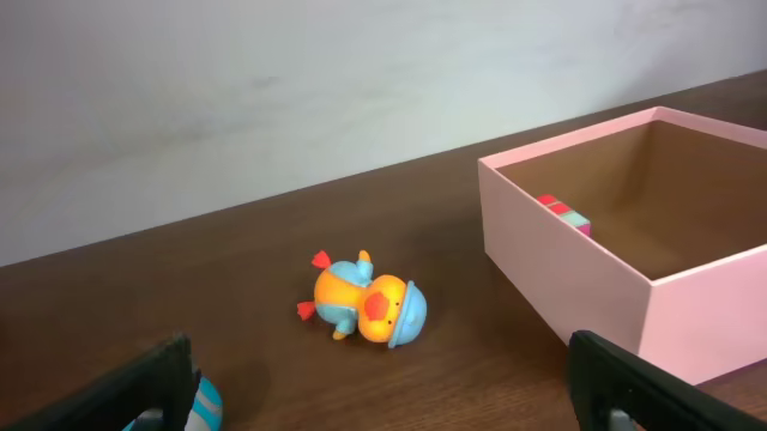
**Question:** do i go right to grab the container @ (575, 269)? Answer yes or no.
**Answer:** yes

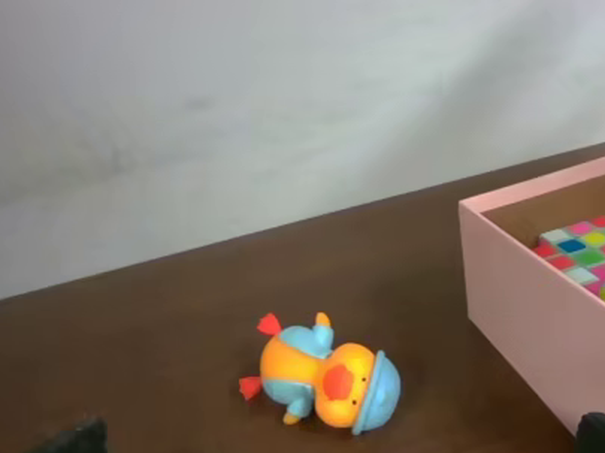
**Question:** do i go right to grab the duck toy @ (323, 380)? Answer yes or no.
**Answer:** no

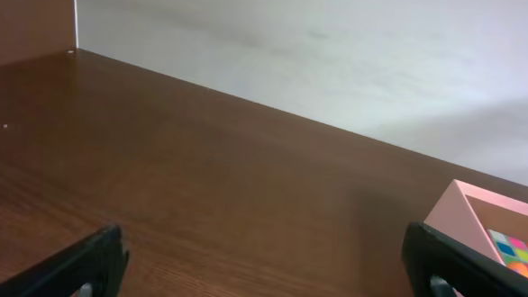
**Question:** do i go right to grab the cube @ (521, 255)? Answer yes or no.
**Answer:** yes

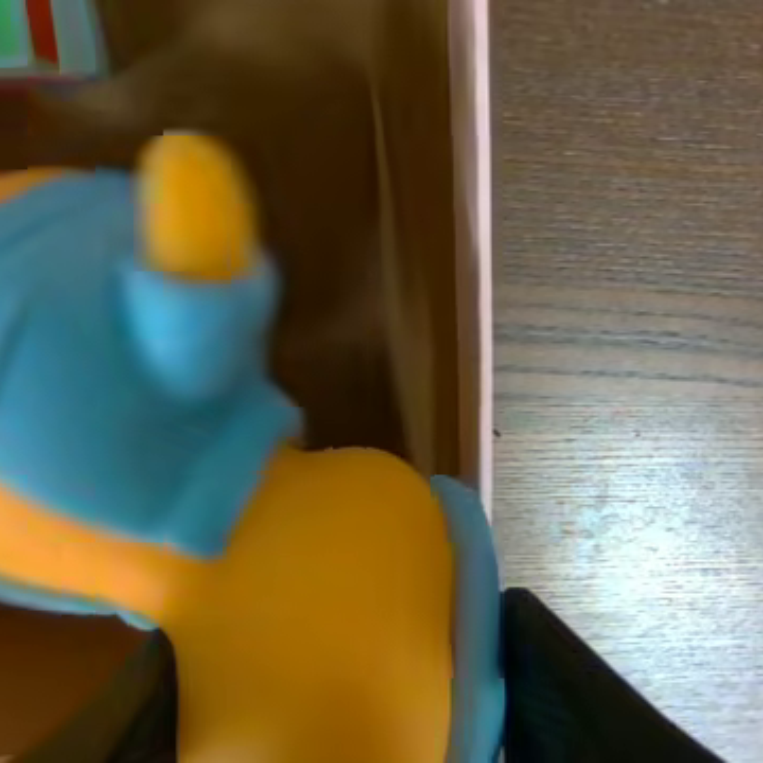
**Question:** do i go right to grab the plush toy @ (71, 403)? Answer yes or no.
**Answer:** no

